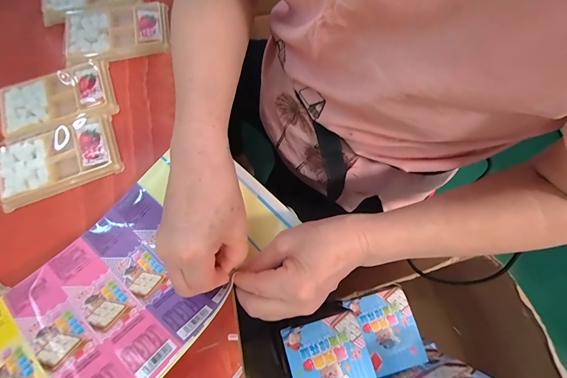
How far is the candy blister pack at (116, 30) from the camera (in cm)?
39.2
